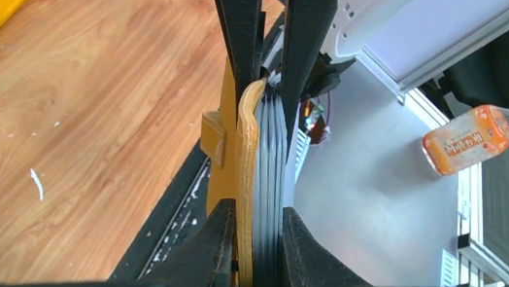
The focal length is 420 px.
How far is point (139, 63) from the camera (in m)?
0.543
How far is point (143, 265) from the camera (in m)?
0.443
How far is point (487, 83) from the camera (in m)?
2.346
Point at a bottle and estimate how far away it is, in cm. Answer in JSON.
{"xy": [471, 138], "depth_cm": 78.8}
